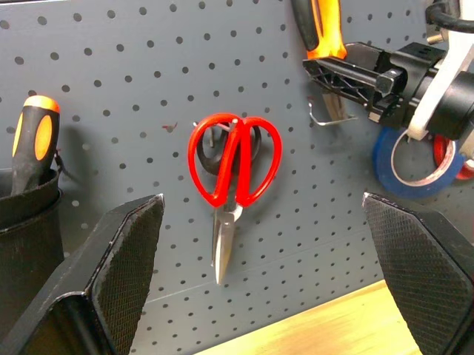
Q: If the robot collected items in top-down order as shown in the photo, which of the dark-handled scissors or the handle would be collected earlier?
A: the dark-handled scissors
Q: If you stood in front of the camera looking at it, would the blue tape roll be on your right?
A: no
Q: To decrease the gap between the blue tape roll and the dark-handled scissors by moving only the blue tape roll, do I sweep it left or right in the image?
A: left
